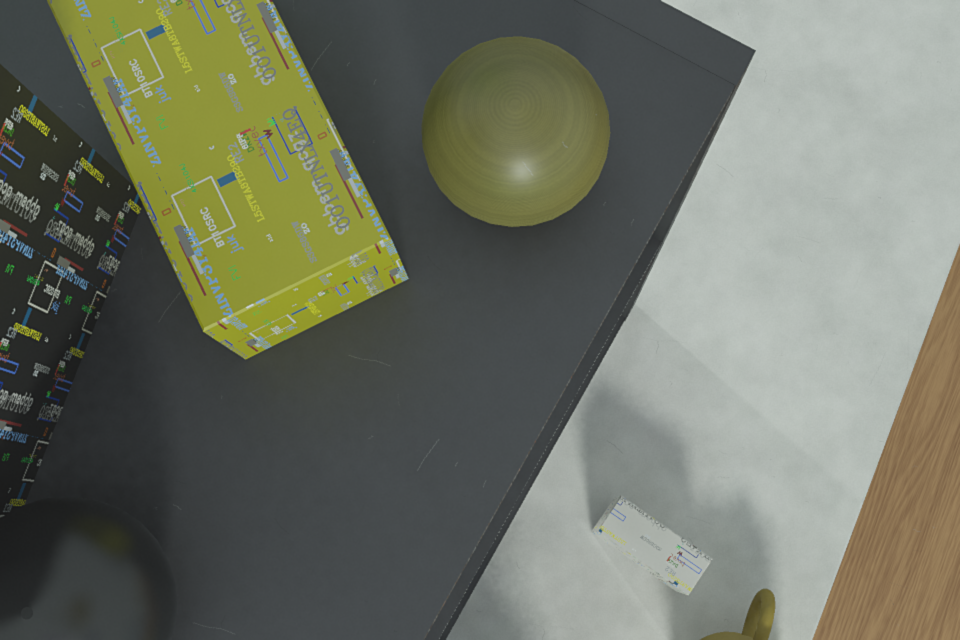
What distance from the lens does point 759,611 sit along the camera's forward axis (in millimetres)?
1053

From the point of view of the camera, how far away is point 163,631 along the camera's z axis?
1.548ft

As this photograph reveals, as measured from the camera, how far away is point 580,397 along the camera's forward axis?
1.096 metres

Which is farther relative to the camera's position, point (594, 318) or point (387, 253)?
point (594, 318)

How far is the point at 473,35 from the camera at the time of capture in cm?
54.6

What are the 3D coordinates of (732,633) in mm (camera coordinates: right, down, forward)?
(186, 232, 1062)

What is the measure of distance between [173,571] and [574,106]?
0.719 feet

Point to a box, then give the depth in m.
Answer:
[651,545], 1.010 m

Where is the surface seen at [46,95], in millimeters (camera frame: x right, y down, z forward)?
(-165, -86, 547)

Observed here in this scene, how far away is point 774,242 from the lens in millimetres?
1126

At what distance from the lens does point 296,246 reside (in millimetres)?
461

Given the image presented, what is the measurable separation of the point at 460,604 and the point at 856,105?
49.9 cm

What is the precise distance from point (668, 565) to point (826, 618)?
3.312 ft

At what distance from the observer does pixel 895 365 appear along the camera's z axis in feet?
3.638

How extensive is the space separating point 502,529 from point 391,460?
1.878ft

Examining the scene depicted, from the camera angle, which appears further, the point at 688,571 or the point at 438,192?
the point at 688,571

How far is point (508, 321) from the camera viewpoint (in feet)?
1.736

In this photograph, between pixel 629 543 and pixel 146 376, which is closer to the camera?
pixel 146 376
